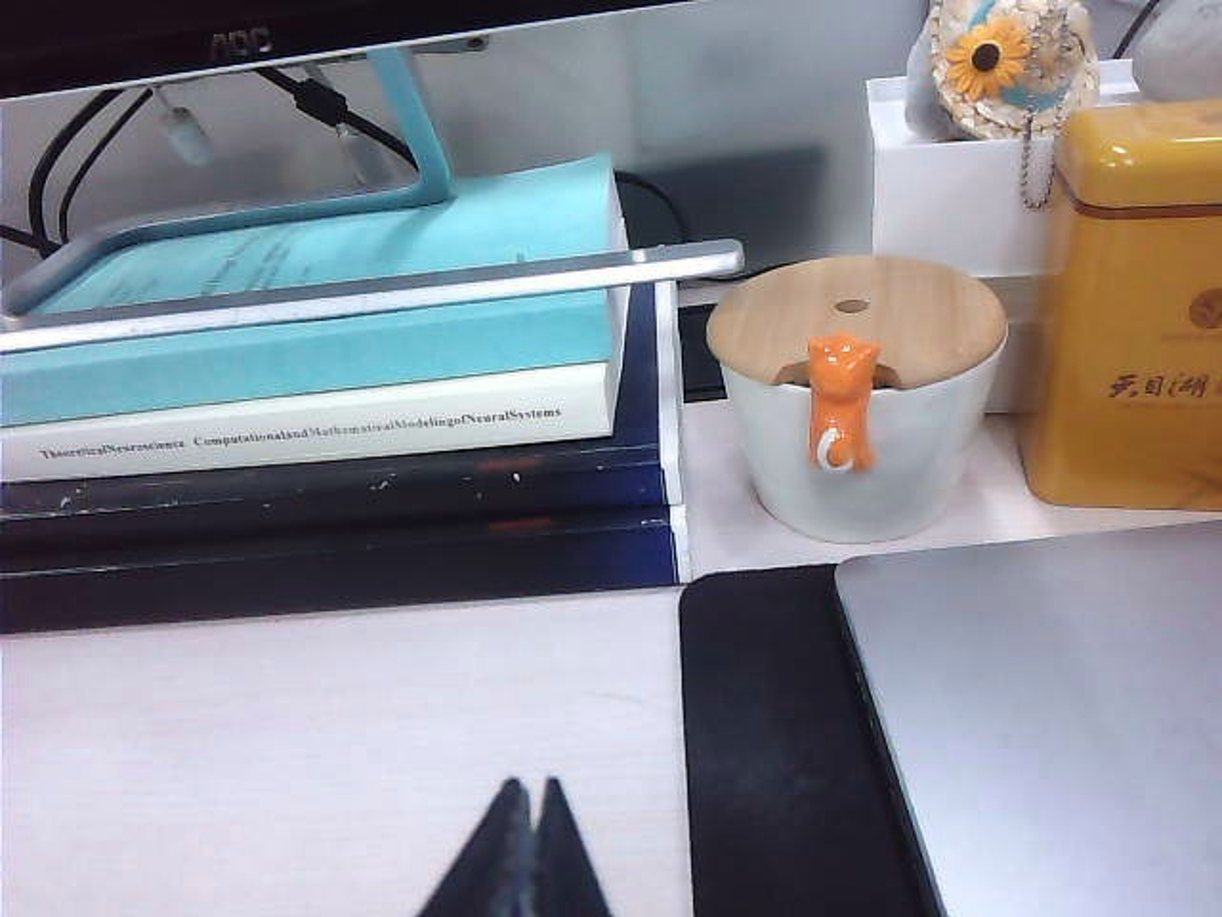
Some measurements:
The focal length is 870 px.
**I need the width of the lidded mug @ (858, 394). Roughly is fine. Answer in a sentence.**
The lidded mug @ (858, 394) is roughly 9 centimeters across.

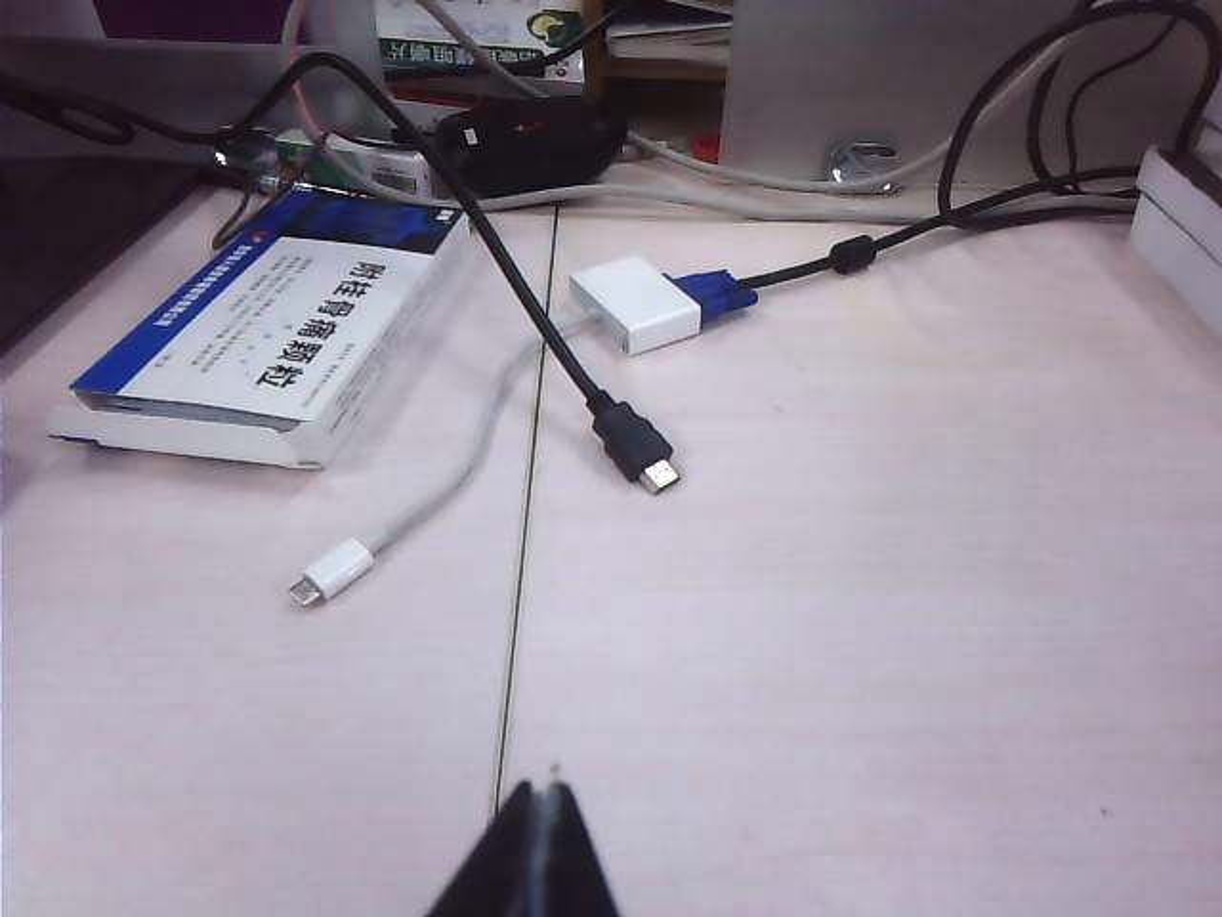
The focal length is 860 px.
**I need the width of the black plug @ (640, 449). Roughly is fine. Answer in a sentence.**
The black plug @ (640, 449) is roughly 2 centimeters across.

